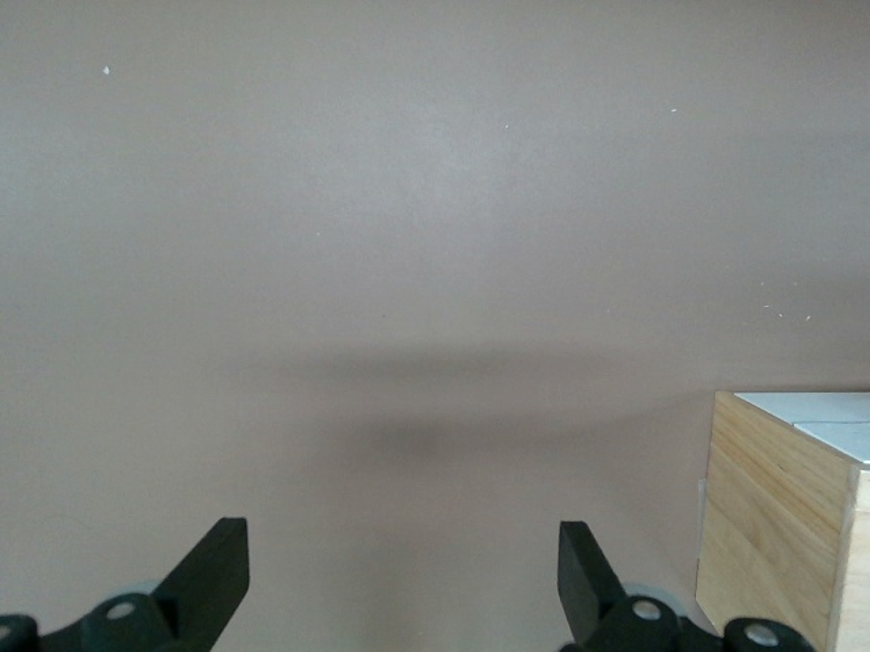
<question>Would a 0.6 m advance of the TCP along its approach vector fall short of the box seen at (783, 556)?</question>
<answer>No.</answer>
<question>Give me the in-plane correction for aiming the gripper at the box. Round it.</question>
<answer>Right by 0.31 m and down by 0.16 m.</answer>
